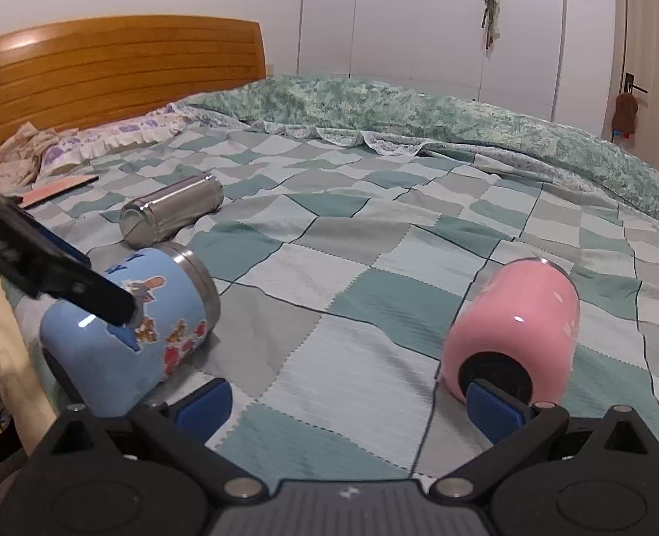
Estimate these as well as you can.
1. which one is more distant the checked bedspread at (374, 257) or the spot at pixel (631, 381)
The checked bedspread at (374, 257)
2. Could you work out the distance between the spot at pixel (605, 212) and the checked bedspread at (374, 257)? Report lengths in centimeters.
60.9 cm
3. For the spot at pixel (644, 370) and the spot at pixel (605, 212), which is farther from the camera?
The spot at pixel (605, 212)
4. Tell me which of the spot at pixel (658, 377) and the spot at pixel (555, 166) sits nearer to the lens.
The spot at pixel (658, 377)
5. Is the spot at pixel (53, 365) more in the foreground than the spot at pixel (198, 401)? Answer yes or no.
No
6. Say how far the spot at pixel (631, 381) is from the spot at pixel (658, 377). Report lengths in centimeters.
4.0 cm
